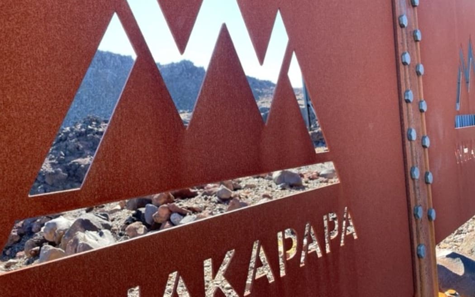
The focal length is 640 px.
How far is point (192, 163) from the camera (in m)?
1.10
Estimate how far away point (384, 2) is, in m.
1.51
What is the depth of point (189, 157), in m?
1.10
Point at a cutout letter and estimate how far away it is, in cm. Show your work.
Location: (218, 277)
Endpoints: (212, 296), (227, 251)
Size in pixels = √((227 - 212)² + (296 - 251)²) = 47 px
Actual size ≈ 12.0 cm
Depth = focal length × actual size / size in pixels = 640 × 12.0 / 47 = 163.4 cm
